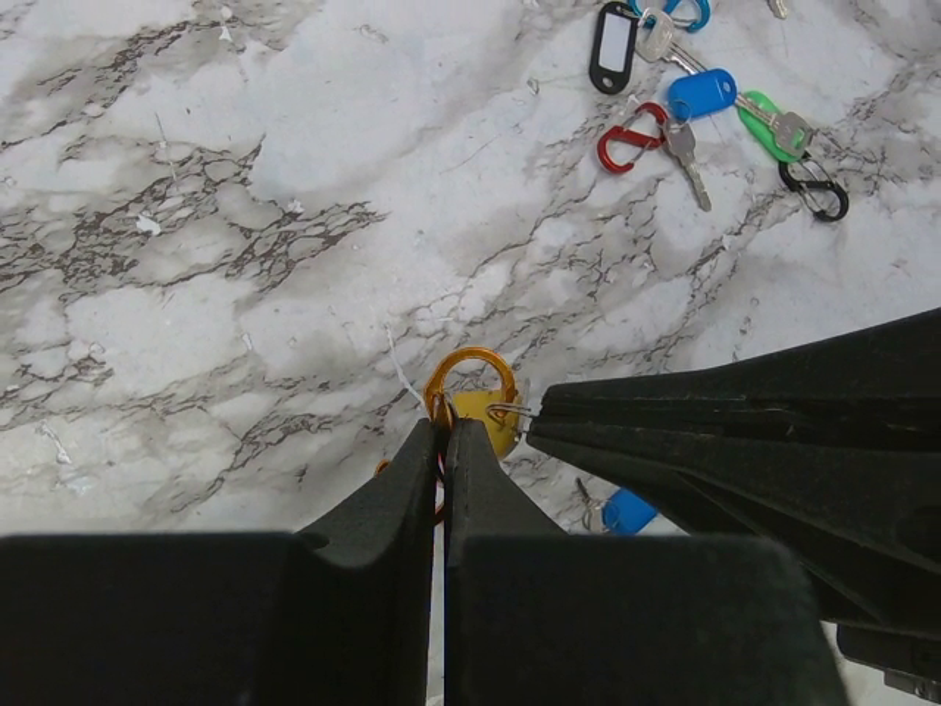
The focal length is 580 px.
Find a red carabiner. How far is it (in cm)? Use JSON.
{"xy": [619, 133], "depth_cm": 28.9}
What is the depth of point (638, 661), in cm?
2.9
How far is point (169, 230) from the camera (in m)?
0.222
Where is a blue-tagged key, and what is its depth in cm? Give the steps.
Location: (710, 91)
Edge pixels: (695, 73), (708, 114)
Apparent size = √((708 - 695)² + (114 - 73)²) = 43 px
Real size ≈ 2.2 cm
Distance = focal length · real size / apparent size = 580 · 2.2 / 43 = 29.7 cm
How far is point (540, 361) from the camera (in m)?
0.271
